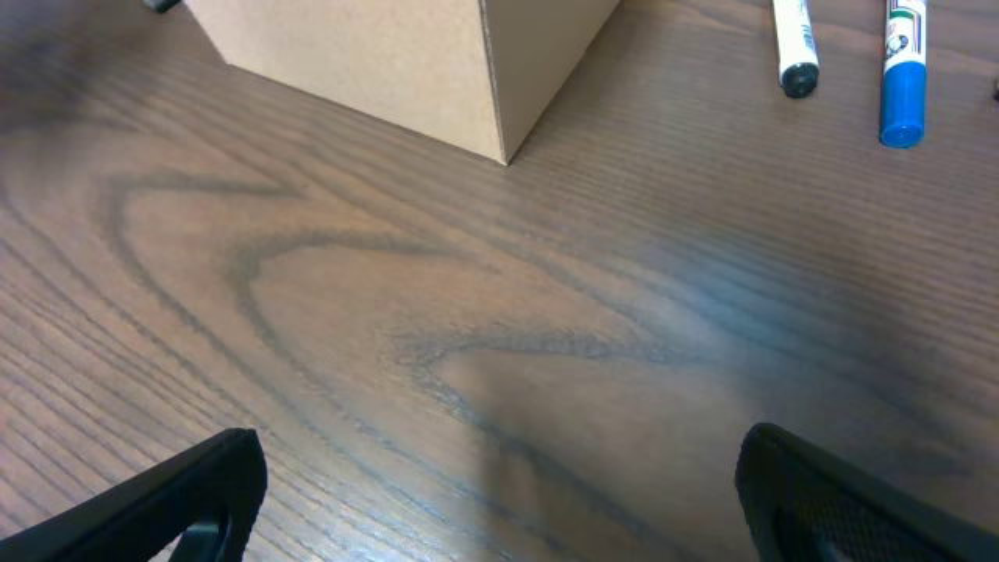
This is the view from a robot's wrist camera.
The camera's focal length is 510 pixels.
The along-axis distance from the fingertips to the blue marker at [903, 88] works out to 16.3 cm.
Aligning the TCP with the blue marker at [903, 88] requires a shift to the right.
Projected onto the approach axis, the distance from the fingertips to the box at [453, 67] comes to 14.2 cm.
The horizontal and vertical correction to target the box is 1.7 cm left and 6.4 cm up.
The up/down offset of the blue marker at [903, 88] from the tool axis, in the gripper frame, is 5.6 cm up.
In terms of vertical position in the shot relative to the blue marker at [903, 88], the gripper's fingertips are further down.
